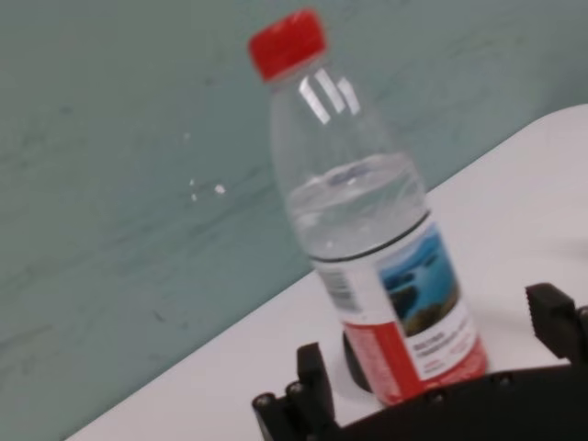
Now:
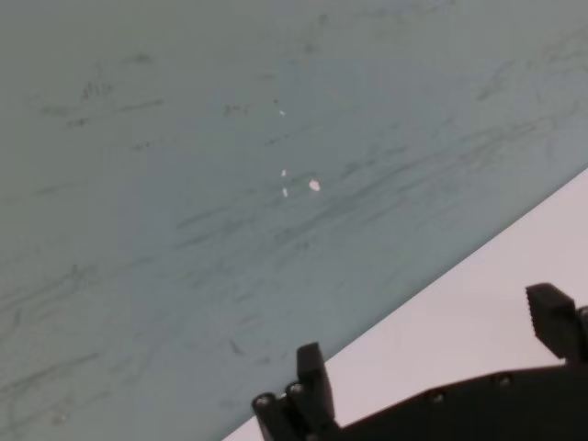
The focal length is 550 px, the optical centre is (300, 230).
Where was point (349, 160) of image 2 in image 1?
[251, 166]
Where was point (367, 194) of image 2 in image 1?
[270, 191]
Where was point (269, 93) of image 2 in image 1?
[175, 121]
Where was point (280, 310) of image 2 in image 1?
[195, 287]
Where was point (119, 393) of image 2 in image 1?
[68, 350]
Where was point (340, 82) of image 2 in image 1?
[239, 104]
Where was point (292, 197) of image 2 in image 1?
[201, 199]
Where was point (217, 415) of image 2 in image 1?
[146, 364]
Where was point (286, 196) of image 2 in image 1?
[195, 199]
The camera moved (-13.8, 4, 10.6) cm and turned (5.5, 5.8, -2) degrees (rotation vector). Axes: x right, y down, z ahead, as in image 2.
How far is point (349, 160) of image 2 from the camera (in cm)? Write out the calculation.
Same point in image 1: (251, 166)
Lens distortion: small
Corrected for the turn = (251, 166) rotated by (-5.5, -5.8, 2) degrees = (196, 216)
Parallax in x = 196 - 349 = -153 px
Pixels from centre = 196 - 300 = -104 px
Depth = (focal length * move right - pixels from centre * move ahead) / parallax = (550 * (-13.8) - (-104) * 10.6) / (-153) = (-7590 - (-1102.4)) / (-153) = -6487.6 / (-153) = 42.4 cm
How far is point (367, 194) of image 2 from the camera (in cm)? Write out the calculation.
Same point in image 1: (270, 191)
Lens distortion: small
Corrected for the turn = (270, 191) rotated by (-5.5, -5.8, 2) degrees = (214, 242)
Parallax in x = 214 - 367 = -153 px
Pixels from centre = 214 - 300 = -86 px
Depth = (focal length * move right - pixels from centre * move ahead) / parallax = (550 * (-13.8) - (-86) * 10.6) / (-153) = (-7590 - (-911.6)) / (-153) = -6678.4 / (-153) = 43.6 cm
